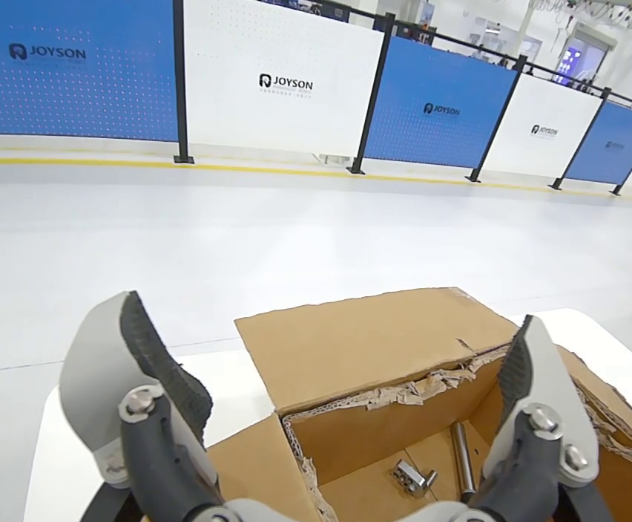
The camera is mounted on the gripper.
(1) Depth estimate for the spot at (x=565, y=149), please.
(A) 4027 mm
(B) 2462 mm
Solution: A
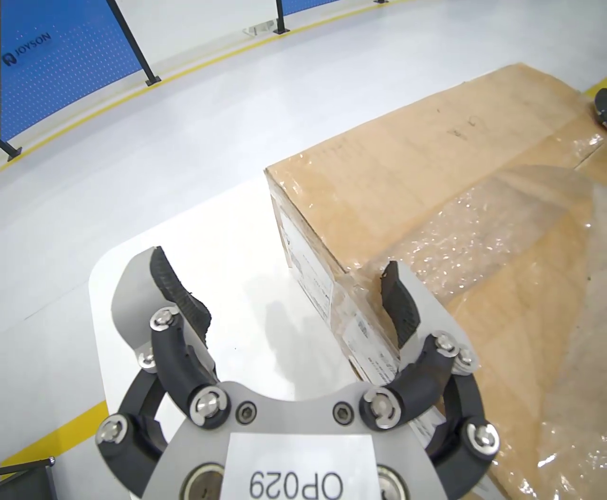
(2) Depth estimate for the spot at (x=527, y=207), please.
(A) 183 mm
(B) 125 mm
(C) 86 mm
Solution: B
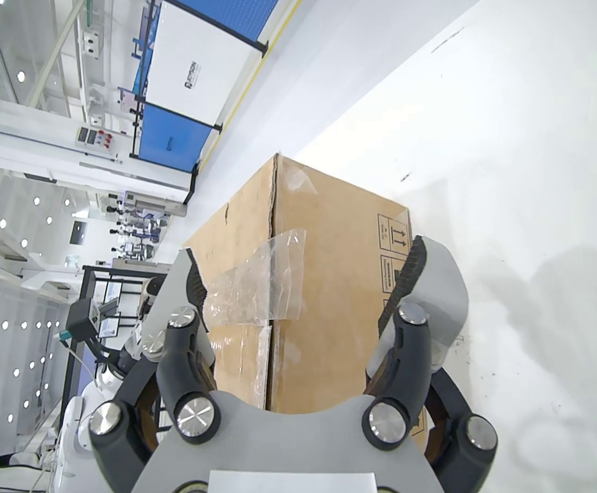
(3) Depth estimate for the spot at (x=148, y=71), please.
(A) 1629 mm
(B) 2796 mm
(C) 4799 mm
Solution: B
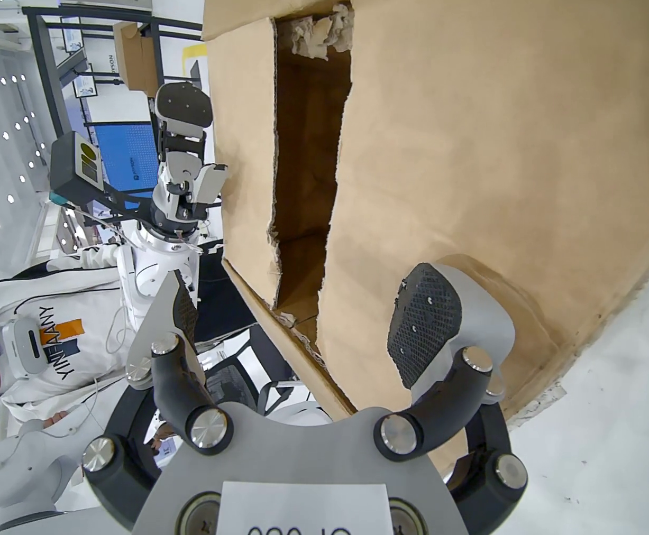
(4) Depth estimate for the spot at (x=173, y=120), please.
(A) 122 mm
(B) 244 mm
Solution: B
